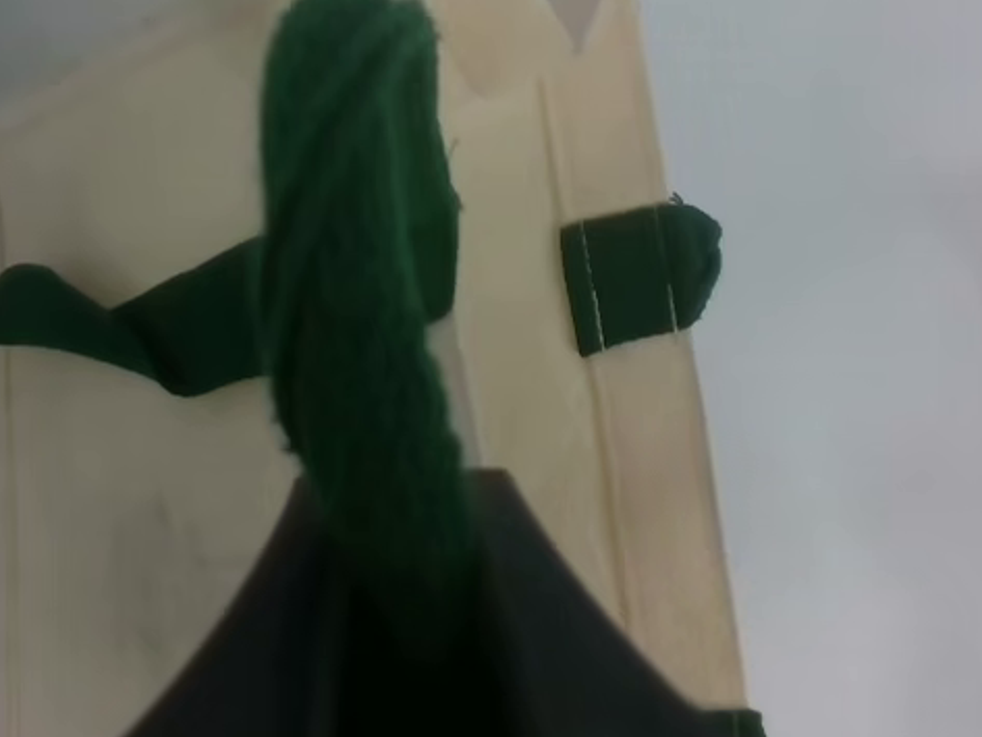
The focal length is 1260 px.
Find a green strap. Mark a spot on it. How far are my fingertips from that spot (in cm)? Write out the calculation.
Where the fingertips would meet: pixel (402, 563), depth ≈ 12.4 cm
Green strap: pixel (644, 264), depth ≈ 46.2 cm
Ahead = object depth − fingertip depth = 46.2 − 12.4 = 33.8 cm
Right of the fingertips ≈ 9.8 cm
Down from the fingertips ≈ -2.7 cm
Distance = √(ahead² + right² + down²) = √(33.8² + 9.8² + (-2.7)²) = 35.3 cm
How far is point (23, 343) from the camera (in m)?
0.44
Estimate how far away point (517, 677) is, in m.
0.09
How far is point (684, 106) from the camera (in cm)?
49.5
